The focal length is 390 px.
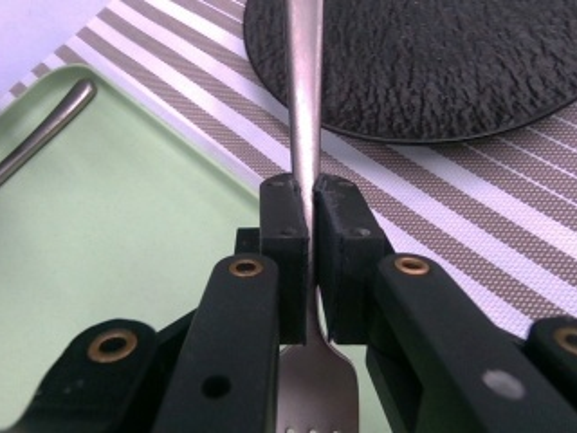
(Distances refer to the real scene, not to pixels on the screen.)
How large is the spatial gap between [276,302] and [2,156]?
11.06 inches

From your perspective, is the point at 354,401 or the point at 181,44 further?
the point at 181,44

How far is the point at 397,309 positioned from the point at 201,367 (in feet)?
0.108

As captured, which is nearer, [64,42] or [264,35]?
[264,35]

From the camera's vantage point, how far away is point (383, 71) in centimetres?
22.0

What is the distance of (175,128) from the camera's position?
0.227 m

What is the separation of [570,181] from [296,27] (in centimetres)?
16.0

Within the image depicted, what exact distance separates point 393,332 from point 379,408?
0.105 metres

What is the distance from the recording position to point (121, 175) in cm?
23.5

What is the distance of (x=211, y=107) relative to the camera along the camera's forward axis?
0.811 ft

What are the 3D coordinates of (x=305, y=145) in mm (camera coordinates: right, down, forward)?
(4, -18, 99)

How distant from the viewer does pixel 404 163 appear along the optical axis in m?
0.205

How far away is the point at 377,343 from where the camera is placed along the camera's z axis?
0.254 feet

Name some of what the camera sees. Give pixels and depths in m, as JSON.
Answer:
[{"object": "fork", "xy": [320, 399], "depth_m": 0.091}]

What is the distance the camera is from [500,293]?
171 mm

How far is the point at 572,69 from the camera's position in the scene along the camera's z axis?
0.610 feet

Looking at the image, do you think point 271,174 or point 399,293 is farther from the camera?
point 271,174

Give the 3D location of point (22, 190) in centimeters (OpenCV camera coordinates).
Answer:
(-17.2, -1.7, 24.6)
